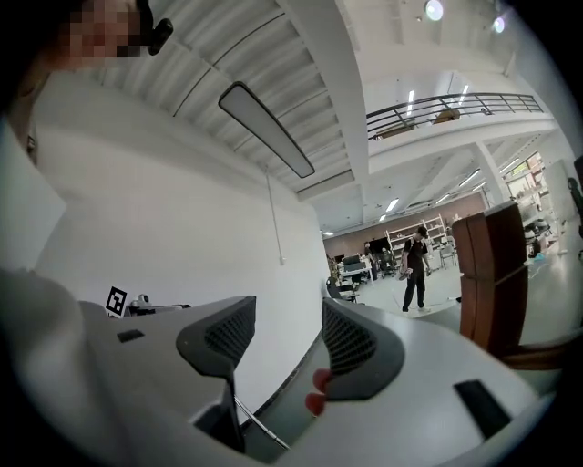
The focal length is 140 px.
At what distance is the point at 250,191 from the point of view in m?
1.464

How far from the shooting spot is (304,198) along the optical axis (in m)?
2.666

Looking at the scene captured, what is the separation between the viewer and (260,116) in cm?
77.6

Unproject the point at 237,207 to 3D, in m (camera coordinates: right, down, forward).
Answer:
(-0.522, -0.206, 1.220)

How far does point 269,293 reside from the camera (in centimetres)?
125.2

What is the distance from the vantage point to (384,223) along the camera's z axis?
5.550m

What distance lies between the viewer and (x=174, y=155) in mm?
744

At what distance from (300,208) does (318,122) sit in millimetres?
1583

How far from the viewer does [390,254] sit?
4988mm

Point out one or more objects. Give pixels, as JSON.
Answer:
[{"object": "wand", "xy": [270, 433]}]

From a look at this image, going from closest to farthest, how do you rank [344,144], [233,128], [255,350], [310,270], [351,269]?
1. [255,350]
2. [233,128]
3. [344,144]
4. [310,270]
5. [351,269]

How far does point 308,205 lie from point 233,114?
258.9 cm

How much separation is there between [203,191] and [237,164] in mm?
606

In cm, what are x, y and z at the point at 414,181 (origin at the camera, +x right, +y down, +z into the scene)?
(325.3, -127.8, 287.1)

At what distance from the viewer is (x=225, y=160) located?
1.220 meters

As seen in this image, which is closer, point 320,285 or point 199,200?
point 199,200

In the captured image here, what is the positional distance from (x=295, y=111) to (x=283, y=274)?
172.0 centimetres

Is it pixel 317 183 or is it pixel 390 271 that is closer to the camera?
pixel 317 183
